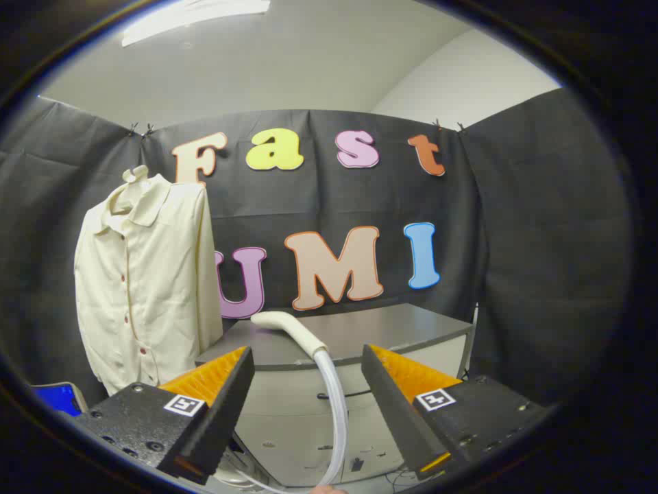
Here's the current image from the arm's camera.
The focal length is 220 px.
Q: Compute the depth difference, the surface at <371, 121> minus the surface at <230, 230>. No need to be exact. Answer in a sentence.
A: It's 164 mm deeper.
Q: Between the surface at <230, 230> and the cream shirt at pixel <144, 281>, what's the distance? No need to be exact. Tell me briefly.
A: Roughly 500 mm.
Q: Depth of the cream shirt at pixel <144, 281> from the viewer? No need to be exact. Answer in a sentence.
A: The camera is 314 mm from the cream shirt at pixel <144, 281>.
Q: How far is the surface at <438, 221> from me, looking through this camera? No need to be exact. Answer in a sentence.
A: I'd say 945 mm.
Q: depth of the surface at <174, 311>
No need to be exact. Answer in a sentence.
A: It's roughly 322 mm from the lens.
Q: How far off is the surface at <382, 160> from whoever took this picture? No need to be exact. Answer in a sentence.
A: The depth is 930 mm.
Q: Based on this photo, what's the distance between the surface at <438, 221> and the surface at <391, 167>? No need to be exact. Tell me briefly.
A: Somewhere around 359 mm.
